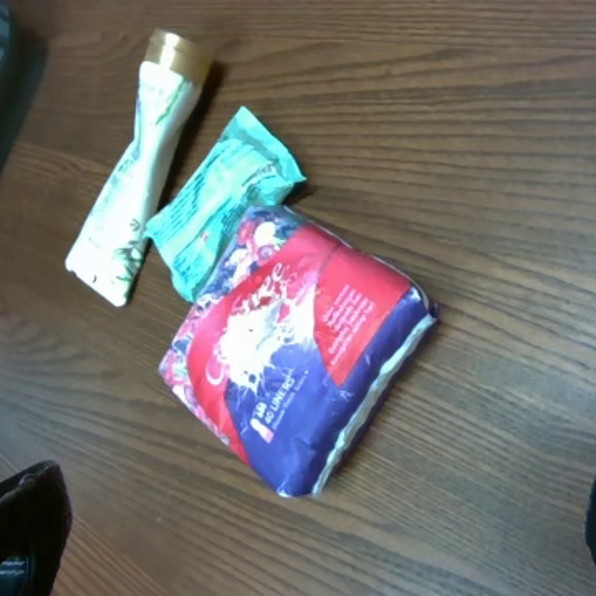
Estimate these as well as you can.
### closer one? the tube @ 106,255 / the purple package
Reply in plain English.
Between the tube @ 106,255 and the purple package, the one closer to the camera is the purple package.

### Would you say the purple package is wider than 0.055 m? True or false?
True

